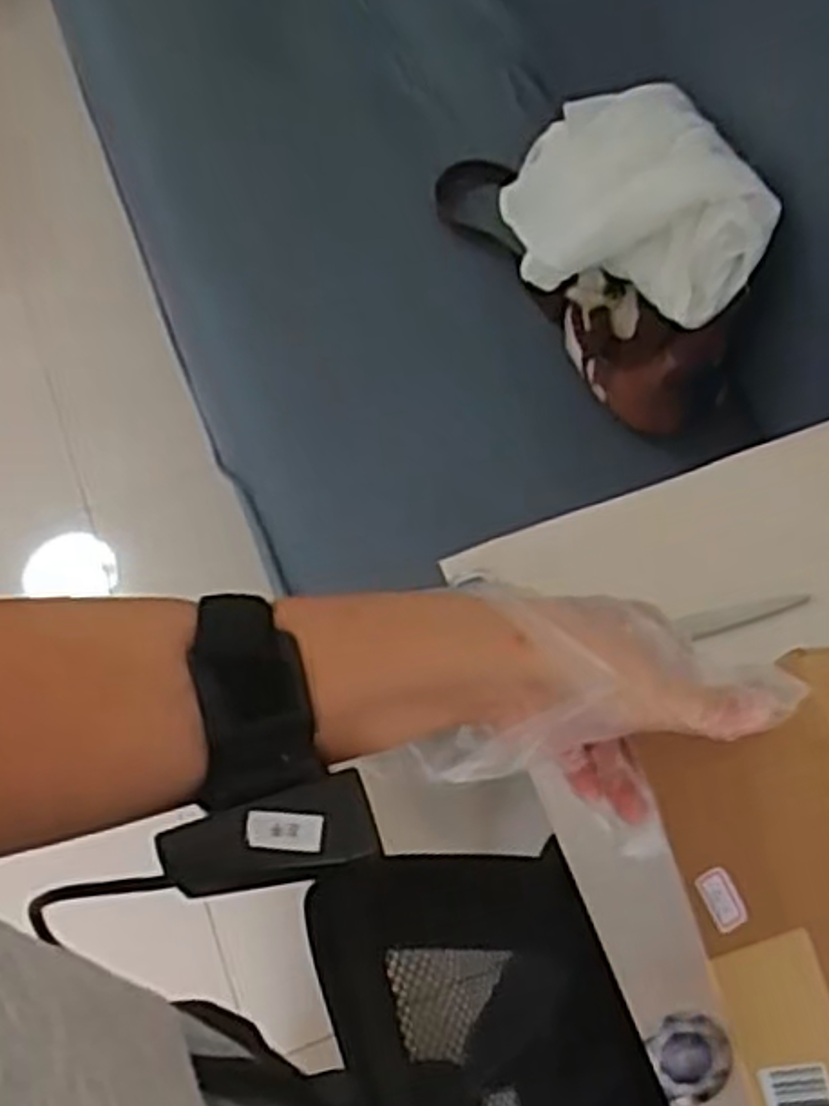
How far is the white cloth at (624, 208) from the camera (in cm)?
96.6
